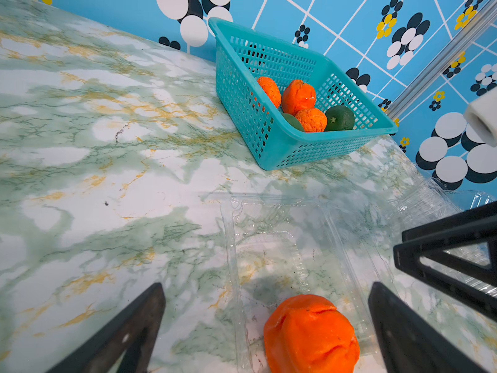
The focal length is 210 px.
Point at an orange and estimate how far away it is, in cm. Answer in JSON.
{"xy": [309, 338], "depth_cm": 15.3}
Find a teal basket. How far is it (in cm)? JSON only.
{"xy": [253, 55], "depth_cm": 41.0}
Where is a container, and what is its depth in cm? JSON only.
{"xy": [289, 259], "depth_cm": 25.6}
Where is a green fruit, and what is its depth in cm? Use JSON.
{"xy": [340, 115], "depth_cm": 46.0}
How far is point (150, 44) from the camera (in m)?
0.39
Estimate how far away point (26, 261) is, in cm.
15.5
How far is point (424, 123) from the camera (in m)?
0.73
